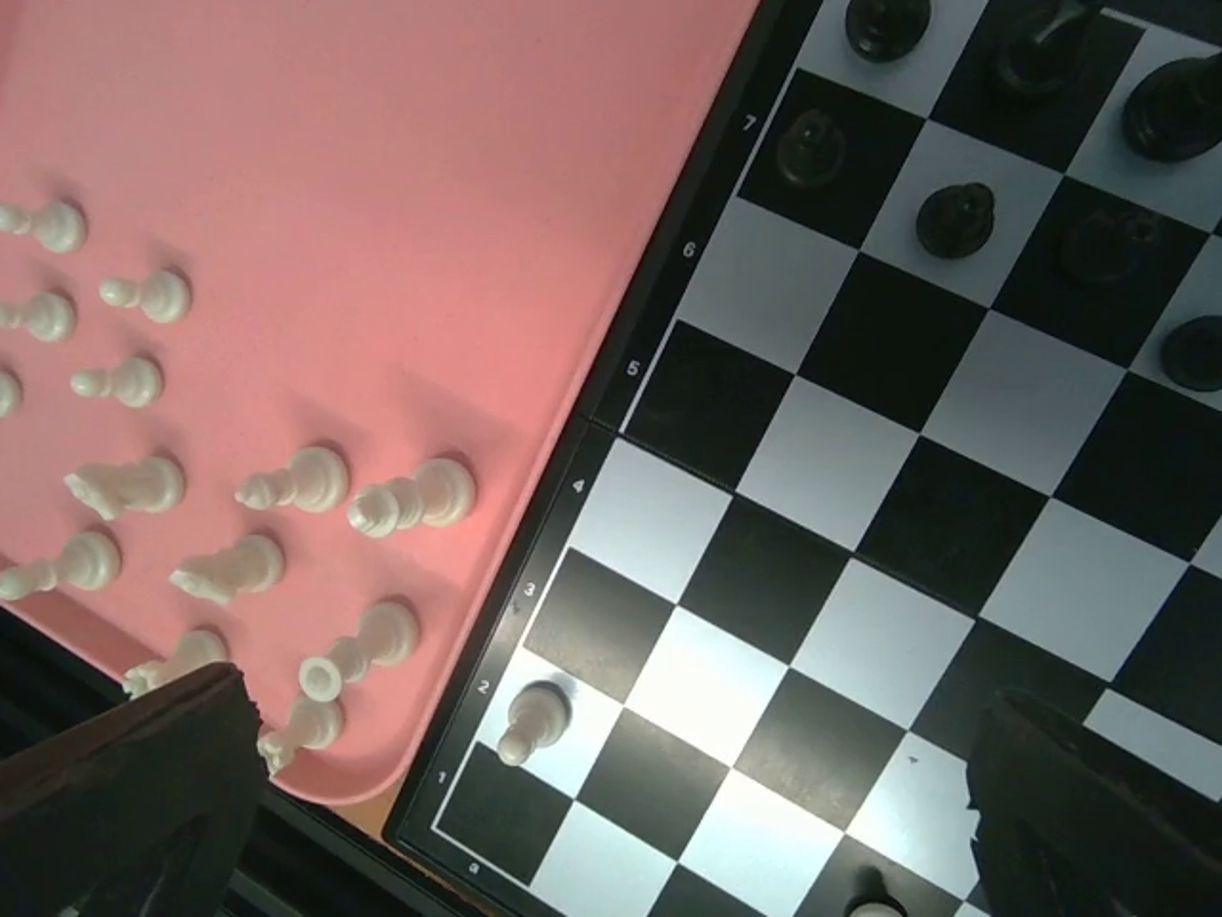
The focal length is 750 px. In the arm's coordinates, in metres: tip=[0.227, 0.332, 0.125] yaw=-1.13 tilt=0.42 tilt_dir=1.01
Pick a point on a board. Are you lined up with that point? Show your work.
Board: pixel (881, 486)
Where the gripper would land: (713, 557)
Offset right in the image ≈ 0.039 m
Offset up in the image ≈ 0.019 m
Image right, in the arm's axes = (cos(yaw), sin(yaw)) = (cos(-1.13), sin(-1.13)) = (0.427, -0.904)
Image up, in the arm's axes = (-sin(yaw), cos(yaw)) = (0.904, 0.427)
Move = offset right × image right + offset up × image up = 0.039 × (0.427, -0.904) + 0.019 × (0.904, 0.427) = (0.034, -0.027) m
New position = tip + move = (0.227, 0.332) + (0.034, -0.027) = (0.261, 0.305) m
Distance to move = √(0.034² + (-0.027)²) = 0.043 m
Lined up (within 0.02 m)? 0.043 ≥ 0.02, so no
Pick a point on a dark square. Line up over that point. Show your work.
Dark square: pixel (881, 132)
Where the gripper would land: (713, 557)
Offset right in the image ≈ 0.036 m
Offset up in the image ≈ 0.100 m
Image right, in the arm's axes = (cos(yaw), sin(yaw)) = (cos(-1.13), sin(-1.13)) = (0.427, -0.904)
Image up, in the arm's axes = (-sin(yaw), cos(yaw)) = (0.904, 0.427)
Move = offset right × image right + offset up × image up = 0.036 × (0.427, -0.904) + 0.100 × (0.904, 0.427) = (0.106, 0.010) m
New position = tip + move = (0.227, 0.332) + (0.106, 0.010) = (0.333, 0.342) m
Distance to move = √(0.106² + 0.010²) = 0.106 m
Lined up to begin with (within 0.02 m)? 0.106 ≥ 0.02, so no
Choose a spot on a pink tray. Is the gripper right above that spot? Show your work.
Pink tray: pixel (405, 195)
Where the gripper would land: (713, 557)
Offset right in the image ≈ -0.089 m
Offset up in the image ≈ 0.095 m
Image right, in the arm's axes = (cos(yaw), sin(yaw)) = (cos(-1.13), sin(-1.13)) = (0.427, -0.904)
Image up, in the arm's axes = (-sin(yaw), cos(yaw)) = (0.904, 0.427)
Move = offset right × image right + offset up × image up = -0.089 × (0.427, -0.904) + 0.095 × (0.904, 0.427) = (0.048, 0.121) m
New position = tip + move = (0.227, 0.332) + (0.048, 0.121) = (0.275, 0.453) m
Distance to move = √(0.048² + 0.121²) = 0.130 m
Lined up (within 0.02 m)? 0.130 ≥ 0.02, so no
